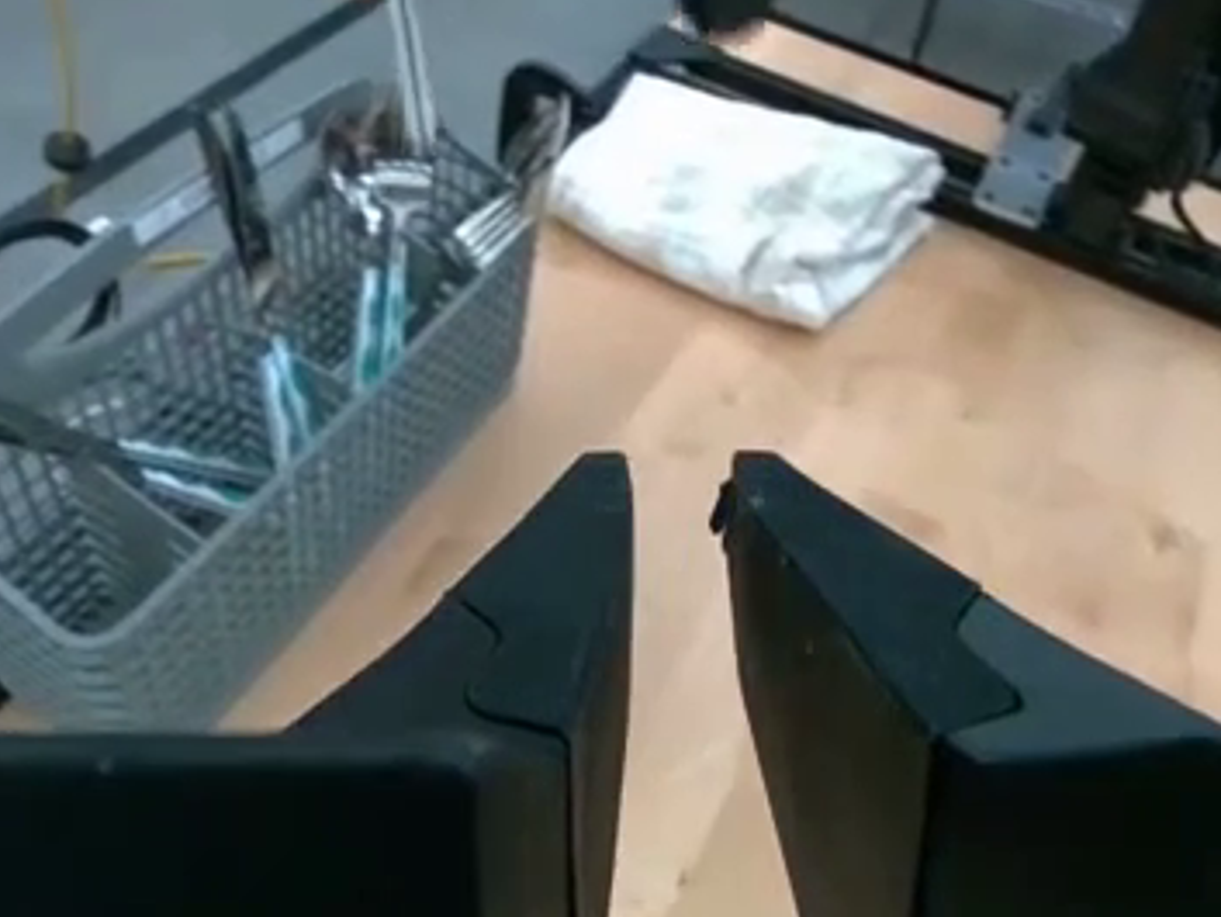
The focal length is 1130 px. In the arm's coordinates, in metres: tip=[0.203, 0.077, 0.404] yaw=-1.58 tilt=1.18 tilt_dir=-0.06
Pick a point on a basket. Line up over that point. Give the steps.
Basket: at (181, 614)
Spot straight below the gripper: below the picture
Error right in the picture ≈ -0.129 m
Error up in the picture ≈ 0.173 m
Picture right, in the arm's axes = (cos(yaw), sin(yaw)) = (cos(-1.58), sin(-1.58)) = (-0.009, -1.000)
Picture up, in the arm's axes = (-sin(yaw), cos(yaw)) = (1.000, -0.009)
Move = error right * picture right + error up * picture up = -0.129 * (-0.009, -1.000) + 0.173 * (1.000, -0.009) = (0.174, 0.127) m
Target = tip + move = (0.203, 0.077) + (0.174, 0.127) = (0.377, 0.204) m
Distance to move = sqrt(0.174^2 + 0.127^2) = 0.215 m
Lined up to begin with (within 0.02 m)? 0.215 >= 0.02, so no
